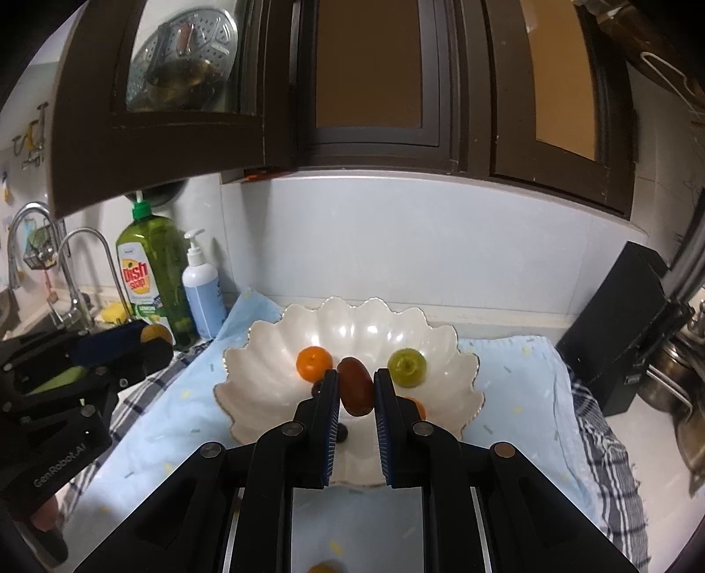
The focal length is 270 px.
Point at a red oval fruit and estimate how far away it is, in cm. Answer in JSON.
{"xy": [356, 386], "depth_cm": 11.9}
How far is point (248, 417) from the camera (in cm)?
23.9
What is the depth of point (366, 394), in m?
0.118
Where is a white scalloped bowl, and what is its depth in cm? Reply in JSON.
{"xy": [263, 390], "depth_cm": 29.8}
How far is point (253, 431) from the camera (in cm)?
22.2
